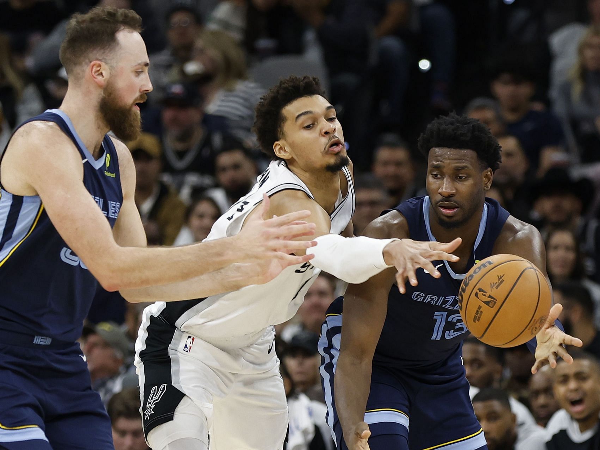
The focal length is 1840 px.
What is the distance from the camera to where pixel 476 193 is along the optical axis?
9222 mm

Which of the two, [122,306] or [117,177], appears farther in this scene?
[122,306]

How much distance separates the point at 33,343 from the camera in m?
7.24

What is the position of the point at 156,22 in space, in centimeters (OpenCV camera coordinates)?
(-174, -246, 2240)

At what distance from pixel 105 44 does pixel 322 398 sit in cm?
703

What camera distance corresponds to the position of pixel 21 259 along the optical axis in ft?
23.6

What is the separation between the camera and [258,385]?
9679 mm

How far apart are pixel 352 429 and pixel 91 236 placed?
88.1 inches

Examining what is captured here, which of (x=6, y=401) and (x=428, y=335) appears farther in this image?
(x=428, y=335)

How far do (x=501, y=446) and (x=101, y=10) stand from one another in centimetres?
612

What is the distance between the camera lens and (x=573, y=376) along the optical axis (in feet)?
41.8

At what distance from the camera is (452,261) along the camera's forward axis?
9.13 m

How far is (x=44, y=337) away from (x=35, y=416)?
38cm

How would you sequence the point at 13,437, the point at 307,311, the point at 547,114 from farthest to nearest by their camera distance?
the point at 547,114
the point at 307,311
the point at 13,437

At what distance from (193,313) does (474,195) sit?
5.05 ft

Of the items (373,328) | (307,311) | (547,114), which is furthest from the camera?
(547,114)

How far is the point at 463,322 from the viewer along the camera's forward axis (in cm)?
948

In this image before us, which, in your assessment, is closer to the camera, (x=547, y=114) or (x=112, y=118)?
(x=112, y=118)

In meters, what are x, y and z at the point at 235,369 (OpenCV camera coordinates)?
(-0.33, 0.74, 9.46)

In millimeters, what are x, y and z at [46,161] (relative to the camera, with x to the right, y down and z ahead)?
(-968, -244, 7036)

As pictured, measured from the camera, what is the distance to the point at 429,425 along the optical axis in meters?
9.71

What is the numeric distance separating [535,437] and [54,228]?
6.41m

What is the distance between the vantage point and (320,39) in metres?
20.7
